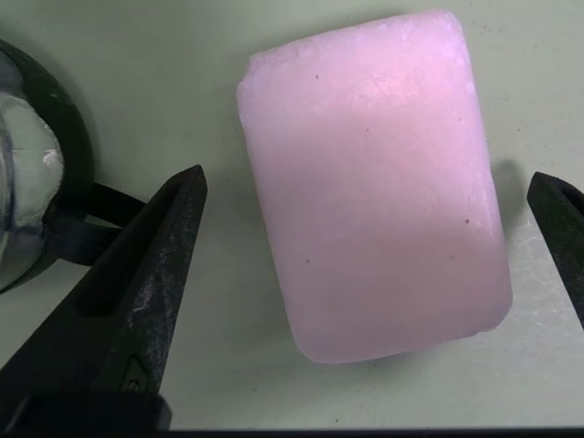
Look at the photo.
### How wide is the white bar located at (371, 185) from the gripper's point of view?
5.8 centimetres

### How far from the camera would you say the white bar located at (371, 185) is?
10.7 centimetres

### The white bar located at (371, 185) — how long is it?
8.3 centimetres

